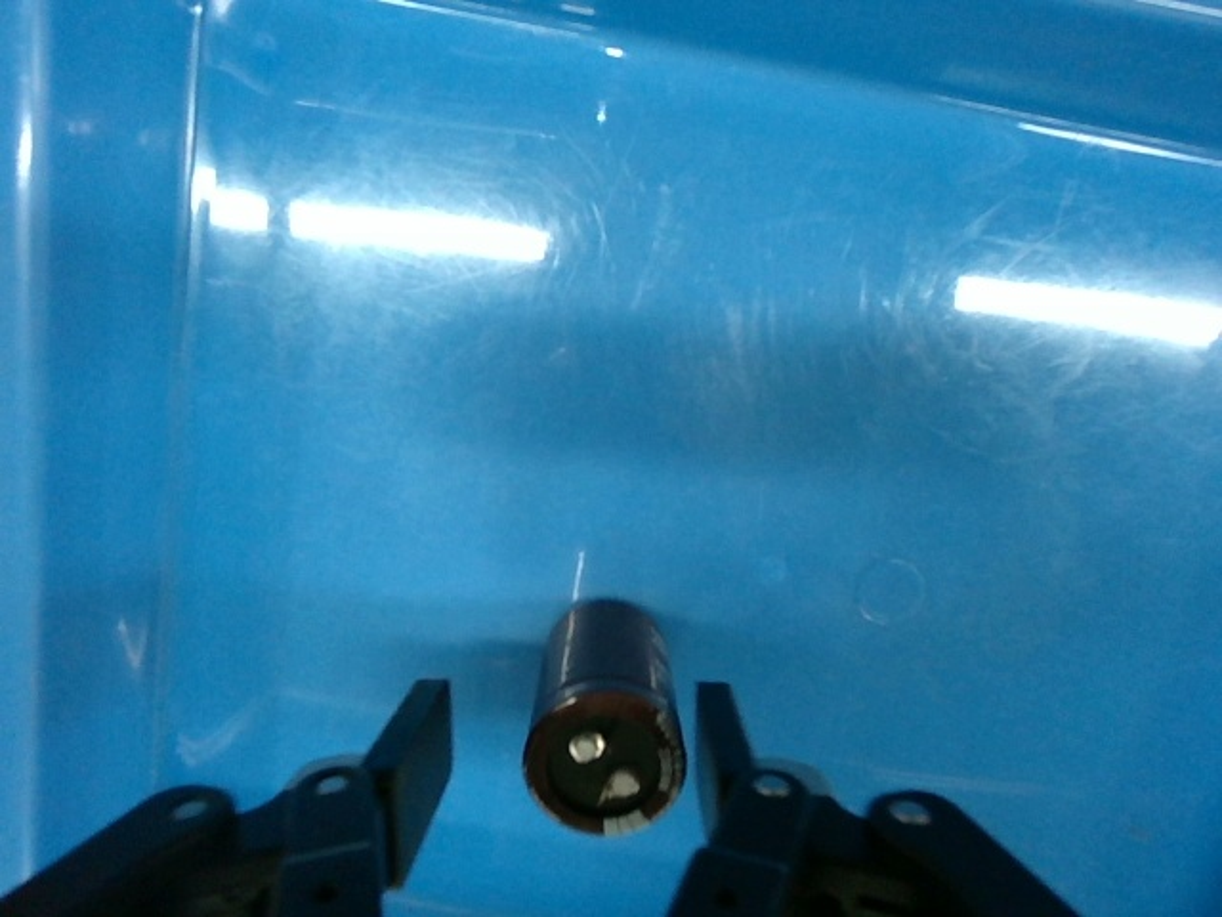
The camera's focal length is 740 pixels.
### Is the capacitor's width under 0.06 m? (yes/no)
yes

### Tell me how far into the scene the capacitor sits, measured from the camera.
about 0.135 m

